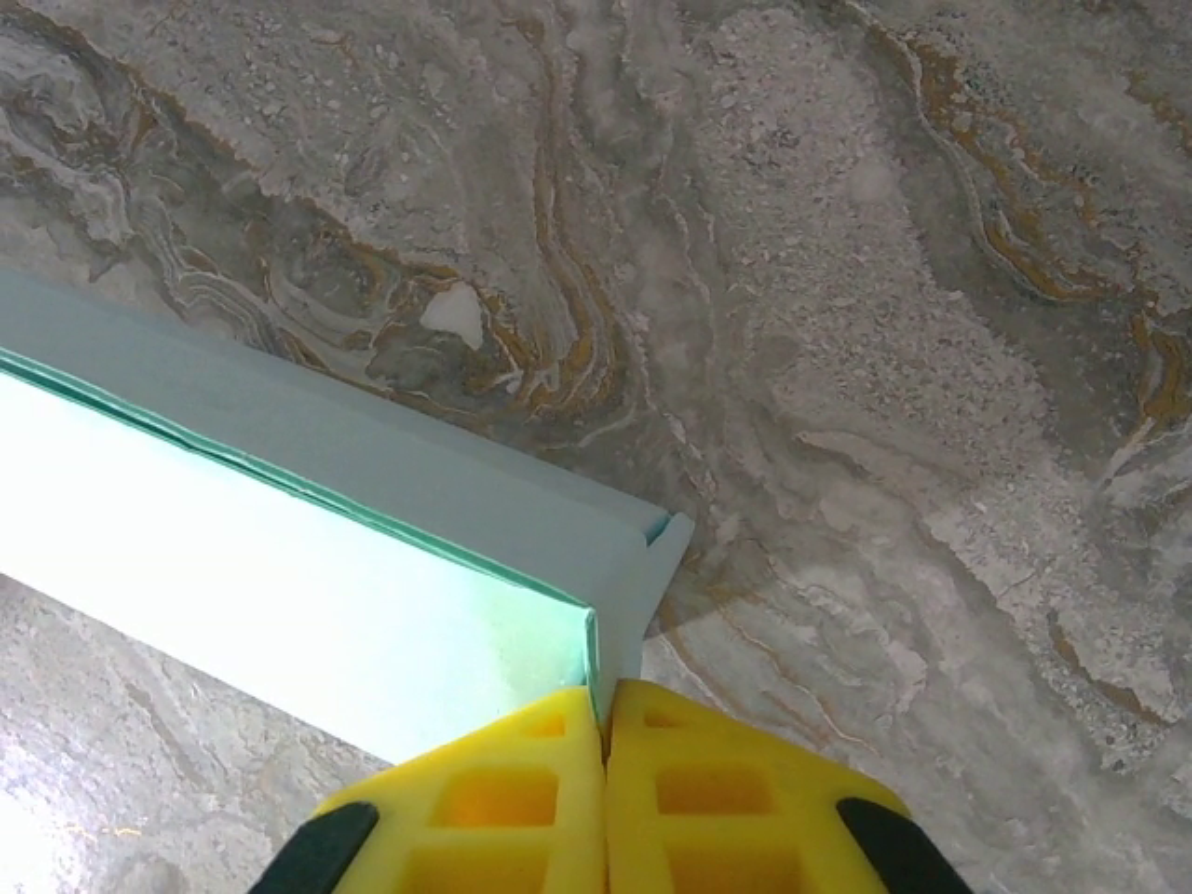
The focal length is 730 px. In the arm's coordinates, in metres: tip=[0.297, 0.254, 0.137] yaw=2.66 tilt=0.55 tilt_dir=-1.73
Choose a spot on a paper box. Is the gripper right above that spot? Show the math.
Paper box: pixel (382, 572)
Going straight down, the gripper lands at: (683, 600)
Offset right in the picture ≈ -0.027 m
Offset up in the picture ≈ 0.020 m
Picture right, in the arm's axes = (cos(yaw), sin(yaw)) = (cos(2.66), sin(2.66)) = (-0.886, 0.463)
Picture up, in the arm's axes = (-sin(yaw), cos(yaw)) = (-0.463, -0.886)
Move = offset right × picture right + offset up × picture up = -0.027 × (-0.886, 0.463) + 0.020 × (-0.463, -0.886) = (0.015, -0.030) m
Goal = tip + move = (0.297, 0.254) + (0.015, -0.030) = (0.312, 0.224) m
Distance to move = √(0.015² + (-0.030)²) = 0.034 m
Lined up (within 0.02 m)? 0.034 ≥ 0.02, so no
